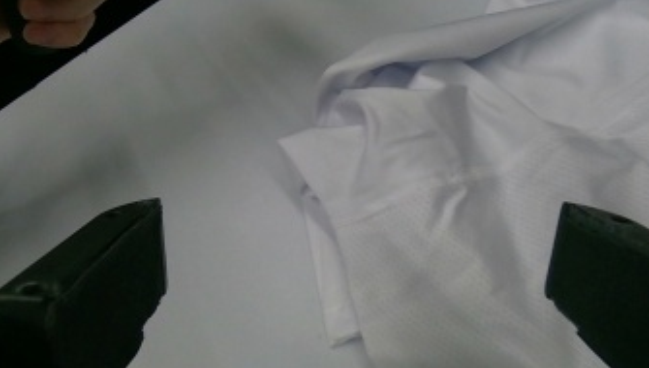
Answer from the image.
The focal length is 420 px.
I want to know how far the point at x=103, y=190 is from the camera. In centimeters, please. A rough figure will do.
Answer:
It's roughly 28 cm from the lens.
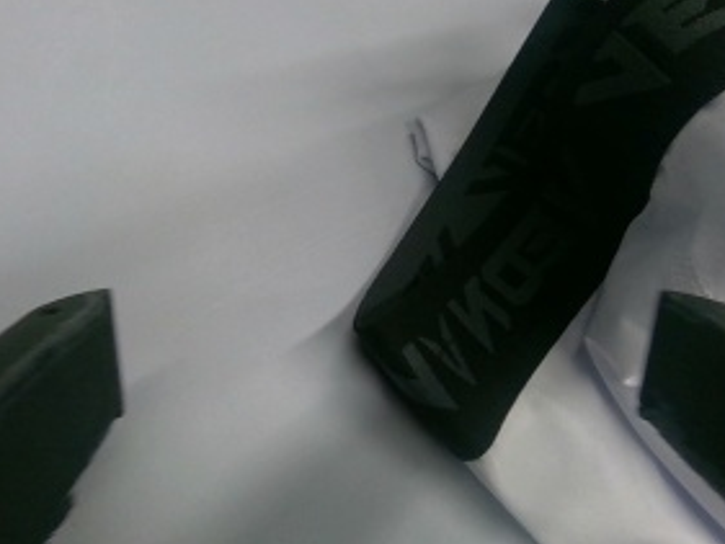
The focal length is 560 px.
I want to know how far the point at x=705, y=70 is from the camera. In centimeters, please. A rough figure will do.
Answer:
It's roughly 11 cm from the lens.
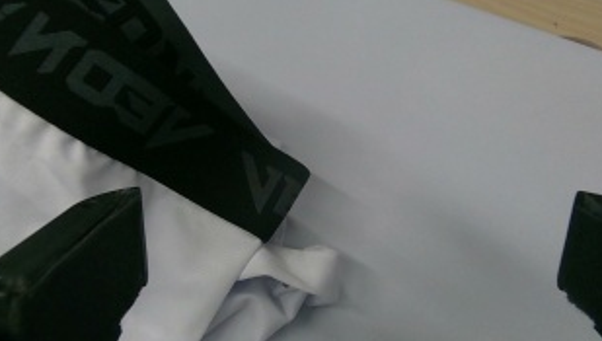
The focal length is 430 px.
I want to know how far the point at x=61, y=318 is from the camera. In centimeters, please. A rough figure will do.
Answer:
It's roughly 6 cm from the lens.
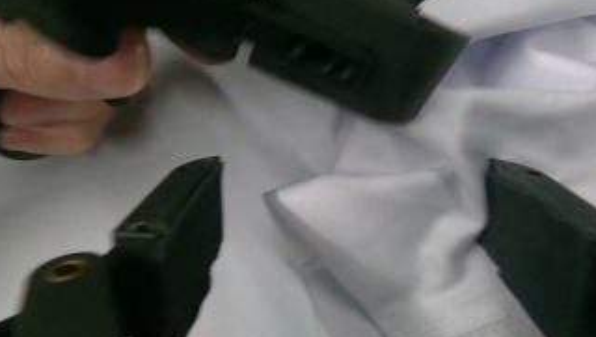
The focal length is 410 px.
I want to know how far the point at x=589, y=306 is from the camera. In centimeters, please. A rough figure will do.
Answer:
It's roughly 7 cm from the lens.
